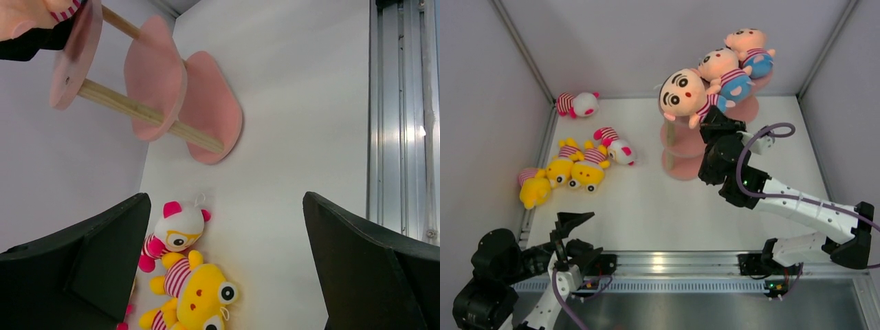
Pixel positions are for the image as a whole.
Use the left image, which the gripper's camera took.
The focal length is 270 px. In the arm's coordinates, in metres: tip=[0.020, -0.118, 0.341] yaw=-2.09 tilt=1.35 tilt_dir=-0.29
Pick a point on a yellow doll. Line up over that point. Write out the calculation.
Yellow doll: pixel (199, 299)
Where the gripper would land: (395, 244)
Error right in the picture: about -0.307 m
Error up in the picture: about -0.082 m
Picture right, in the arm's axes = (cos(yaw), sin(yaw)) = (cos(-2.09), sin(-2.09)) = (-0.496, -0.868)
Picture up, in the arm's axes = (-sin(yaw), cos(yaw)) = (0.868, -0.496)
Move = error right * picture right + error up * picture up = -0.307 * (-0.496, -0.868) + (-0.082) * (0.868, -0.496) = (0.081, 0.307) m
Goal = tip + move = (0.020, -0.118) + (0.081, 0.307) = (0.101, 0.189) m
Length of the move = sqrt(0.081^2 + 0.307^2) = 0.318 m
Lined up already (within 0.02 m)? 0.318 >= 0.02, so no
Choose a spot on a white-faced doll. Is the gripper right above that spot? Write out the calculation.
White-faced doll: pixel (177, 230)
Where the gripper would land: (395, 244)
Error right in the picture: about -0.360 m
Error up in the picture: about 0.044 m
Picture right, in the arm's axes = (cos(yaw), sin(yaw)) = (cos(-2.09), sin(-2.09)) = (-0.496, -0.868)
Picture up, in the arm's axes = (-sin(yaw), cos(yaw)) = (0.868, -0.496)
Move = error right * picture right + error up * picture up = -0.360 * (-0.496, -0.868) + 0.044 * (0.868, -0.496) = (0.217, 0.291) m
Goal = tip + move = (0.020, -0.118) + (0.217, 0.291) = (0.237, 0.173) m
Length of the move = sqrt(0.217^2 + 0.291^2) = 0.363 m
Lined up (within 0.02 m)? 0.363 >= 0.02, so no
